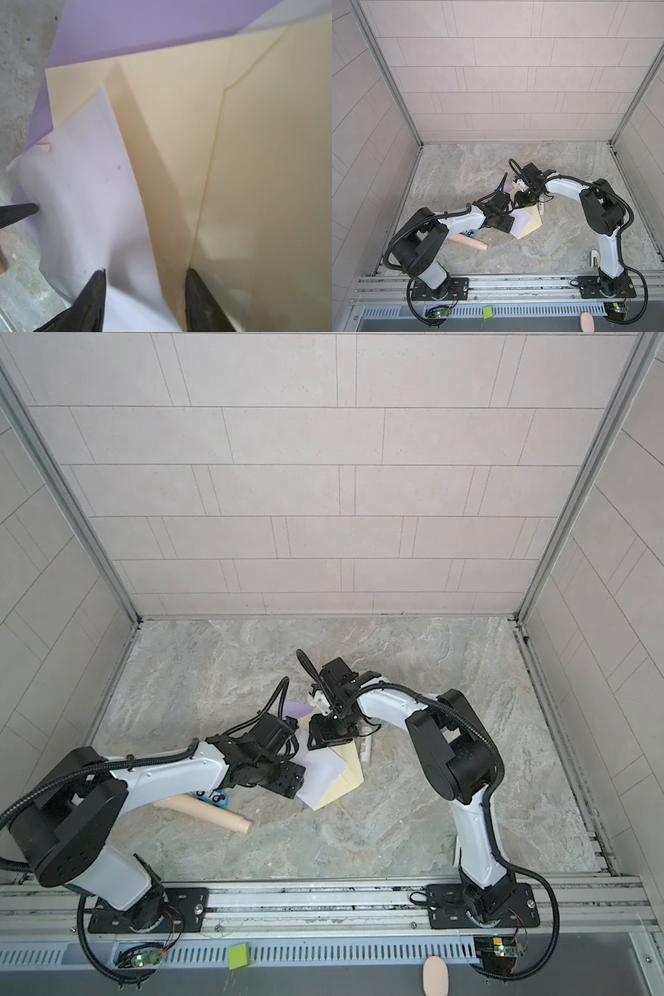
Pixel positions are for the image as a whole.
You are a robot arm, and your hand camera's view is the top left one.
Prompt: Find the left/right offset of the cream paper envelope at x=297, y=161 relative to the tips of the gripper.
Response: Just about 5 cm right.

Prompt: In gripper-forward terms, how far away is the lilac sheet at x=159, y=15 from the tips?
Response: About 3 cm along the axis.

